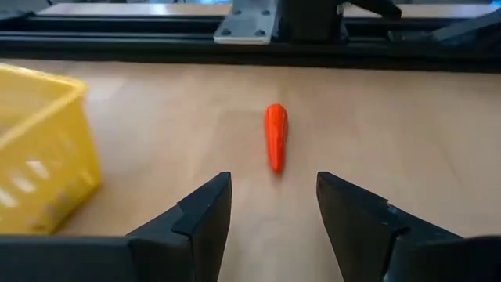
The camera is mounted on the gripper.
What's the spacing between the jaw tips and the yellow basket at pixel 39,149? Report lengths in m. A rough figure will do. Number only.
0.10

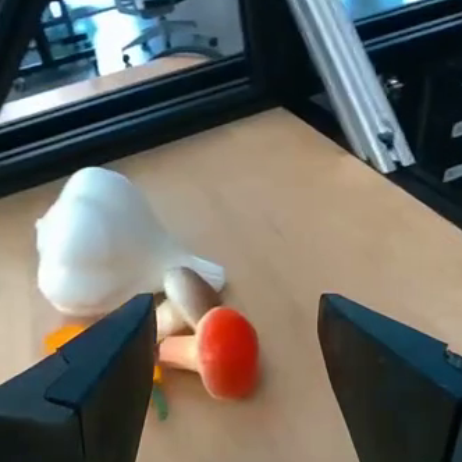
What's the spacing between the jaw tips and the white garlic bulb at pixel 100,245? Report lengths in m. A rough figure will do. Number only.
0.08

